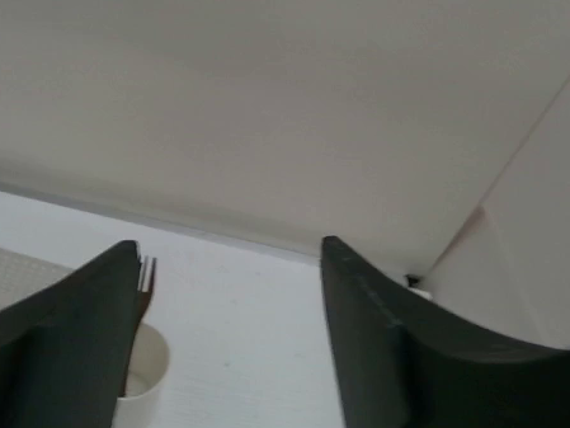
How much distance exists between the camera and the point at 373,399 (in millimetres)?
90

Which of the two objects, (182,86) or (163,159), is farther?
(163,159)

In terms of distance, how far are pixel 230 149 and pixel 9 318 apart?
0.52m

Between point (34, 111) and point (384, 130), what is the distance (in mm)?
410

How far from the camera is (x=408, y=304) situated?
0.10 meters

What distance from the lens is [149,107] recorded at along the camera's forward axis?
0.56 m

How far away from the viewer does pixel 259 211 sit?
670 millimetres

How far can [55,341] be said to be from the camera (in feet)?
0.27

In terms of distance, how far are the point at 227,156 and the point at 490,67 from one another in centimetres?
30.4

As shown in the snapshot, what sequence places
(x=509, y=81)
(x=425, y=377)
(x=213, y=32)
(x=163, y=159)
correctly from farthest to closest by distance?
(x=163, y=159), (x=509, y=81), (x=213, y=32), (x=425, y=377)

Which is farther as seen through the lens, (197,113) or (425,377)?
(197,113)

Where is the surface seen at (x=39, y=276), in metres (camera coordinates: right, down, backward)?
(-0.232, 0.059, -0.462)

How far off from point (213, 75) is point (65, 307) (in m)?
0.47

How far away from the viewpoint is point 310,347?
58.9 centimetres

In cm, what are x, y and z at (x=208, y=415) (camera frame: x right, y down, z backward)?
(-7.5, 19.7, -49.5)

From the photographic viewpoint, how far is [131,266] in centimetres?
13.4

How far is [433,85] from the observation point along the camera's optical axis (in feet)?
1.75

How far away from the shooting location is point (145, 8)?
1.576ft

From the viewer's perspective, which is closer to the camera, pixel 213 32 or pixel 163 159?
pixel 213 32

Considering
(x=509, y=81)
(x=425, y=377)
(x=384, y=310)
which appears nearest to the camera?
(x=425, y=377)

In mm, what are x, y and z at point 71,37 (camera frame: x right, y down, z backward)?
(-225, -186, -503)

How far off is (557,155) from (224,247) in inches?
15.57
